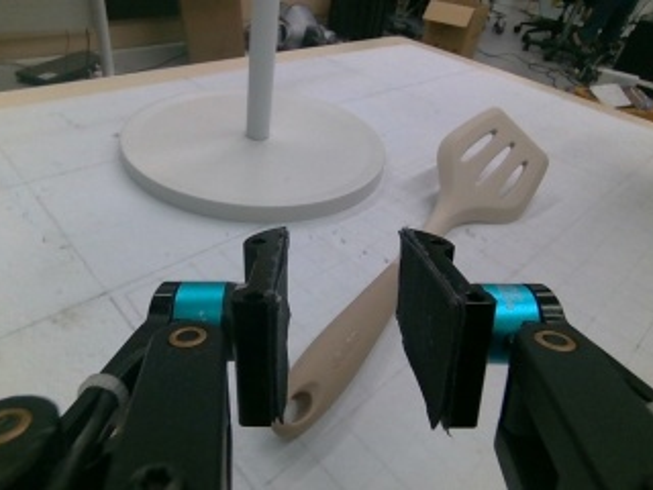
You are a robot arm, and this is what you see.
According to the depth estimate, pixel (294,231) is 29 cm from the camera.
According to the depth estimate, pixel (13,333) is 20 cm from the camera.
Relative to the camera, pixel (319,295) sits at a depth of 24 cm.
